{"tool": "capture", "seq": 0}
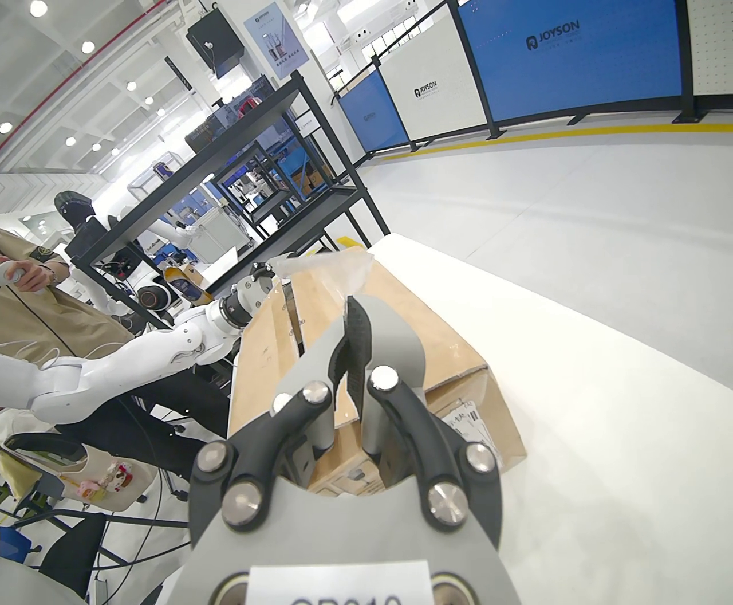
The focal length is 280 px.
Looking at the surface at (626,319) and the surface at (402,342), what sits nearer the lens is the surface at (402,342).
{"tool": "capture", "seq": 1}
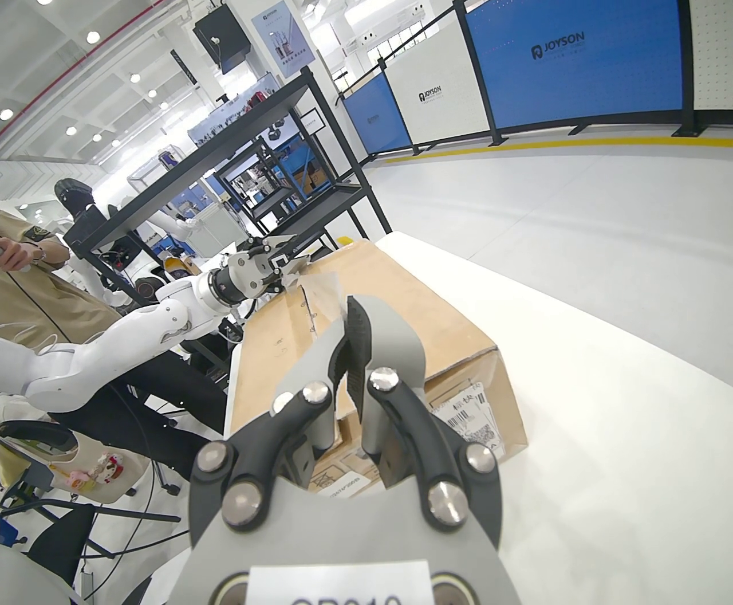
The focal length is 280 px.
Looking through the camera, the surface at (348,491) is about 20 centimetres away.
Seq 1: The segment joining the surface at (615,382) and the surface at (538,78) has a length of 226 centimetres.
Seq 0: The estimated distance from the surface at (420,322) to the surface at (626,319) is 102 centimetres.
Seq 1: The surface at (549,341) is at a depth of 32 centimetres.
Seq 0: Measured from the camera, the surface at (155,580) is 110 centimetres away.
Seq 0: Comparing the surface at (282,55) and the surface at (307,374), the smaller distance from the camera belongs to the surface at (307,374).
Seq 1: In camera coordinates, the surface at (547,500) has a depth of 22 centimetres.
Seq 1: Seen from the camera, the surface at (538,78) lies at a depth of 165 centimetres.
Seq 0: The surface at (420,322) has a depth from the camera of 23 centimetres.
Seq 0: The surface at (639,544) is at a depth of 17 centimetres.
